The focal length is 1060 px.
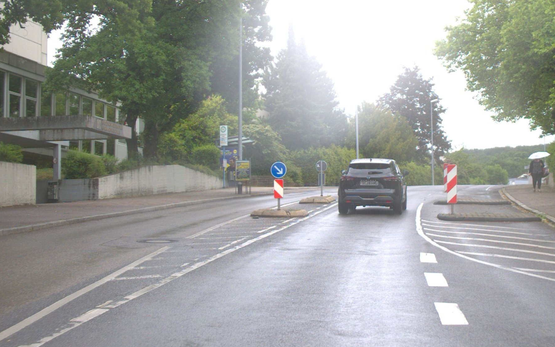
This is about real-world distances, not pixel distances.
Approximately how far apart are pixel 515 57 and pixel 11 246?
39104 millimetres

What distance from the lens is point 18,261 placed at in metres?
15.7

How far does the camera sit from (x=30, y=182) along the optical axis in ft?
104

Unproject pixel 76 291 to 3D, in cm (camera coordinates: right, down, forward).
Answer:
(-232, 135, 1229)

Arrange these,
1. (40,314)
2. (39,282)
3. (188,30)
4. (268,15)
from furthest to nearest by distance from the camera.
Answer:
(268,15) → (188,30) → (39,282) → (40,314)

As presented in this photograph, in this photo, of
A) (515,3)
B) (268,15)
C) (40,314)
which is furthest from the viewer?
(515,3)

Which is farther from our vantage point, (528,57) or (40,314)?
(528,57)

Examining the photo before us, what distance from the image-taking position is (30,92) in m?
53.5

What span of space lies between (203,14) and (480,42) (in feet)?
61.5

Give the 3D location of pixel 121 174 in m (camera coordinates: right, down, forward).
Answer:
(-6.24, 0.03, 42.56)

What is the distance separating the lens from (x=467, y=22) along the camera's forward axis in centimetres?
5914

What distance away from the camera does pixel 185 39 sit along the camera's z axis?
43540 mm

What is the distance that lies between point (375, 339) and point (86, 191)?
101 feet

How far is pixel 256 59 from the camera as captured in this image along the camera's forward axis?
1972 inches

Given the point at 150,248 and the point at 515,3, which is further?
the point at 515,3

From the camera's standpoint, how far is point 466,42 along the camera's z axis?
2297 inches

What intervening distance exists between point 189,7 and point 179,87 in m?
3.39

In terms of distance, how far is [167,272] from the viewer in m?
14.2

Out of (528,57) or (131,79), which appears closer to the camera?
(131,79)

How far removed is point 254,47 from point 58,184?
1023cm

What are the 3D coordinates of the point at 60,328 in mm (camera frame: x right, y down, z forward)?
(-1943, 1384, 9552)

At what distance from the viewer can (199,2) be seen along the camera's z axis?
43.7 meters

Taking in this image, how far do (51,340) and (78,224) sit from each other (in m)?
15.4
